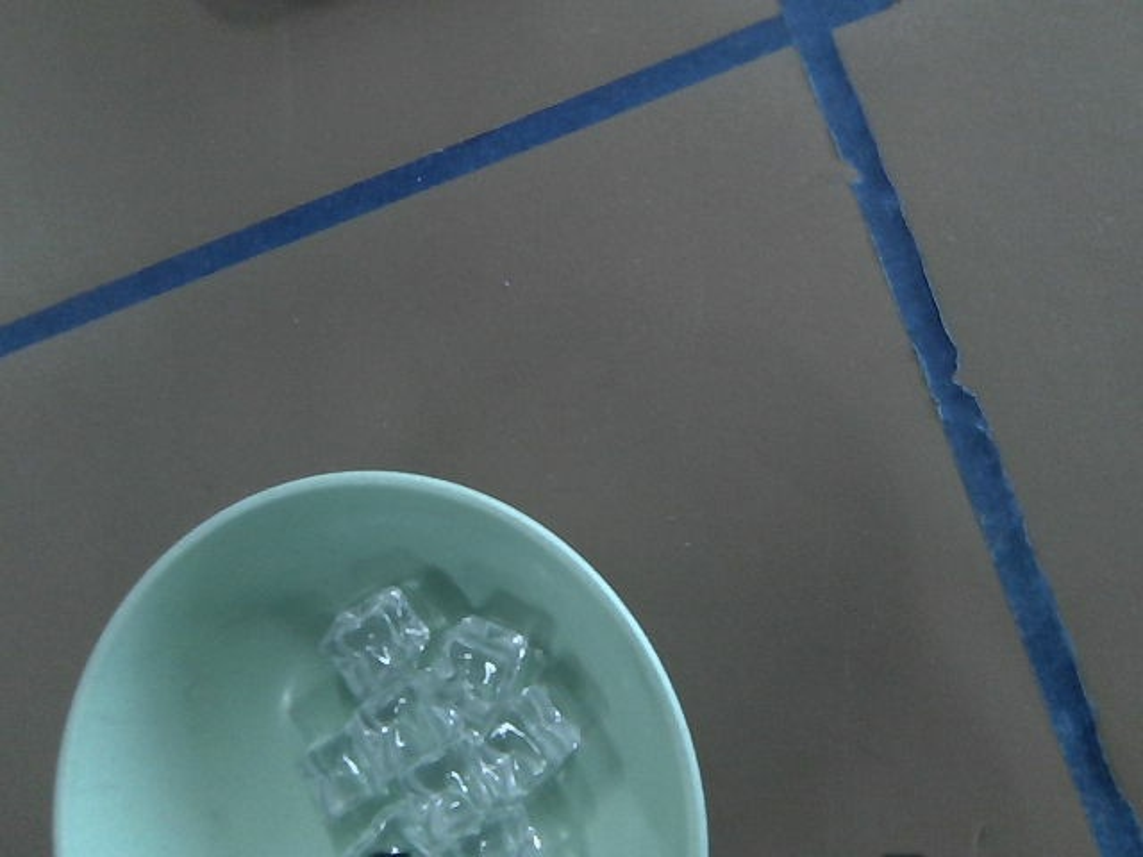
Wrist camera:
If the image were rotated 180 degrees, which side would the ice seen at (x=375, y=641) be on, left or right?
right
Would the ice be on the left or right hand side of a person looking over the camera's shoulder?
left
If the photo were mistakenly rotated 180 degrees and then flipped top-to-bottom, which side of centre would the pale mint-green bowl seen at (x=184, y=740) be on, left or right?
right
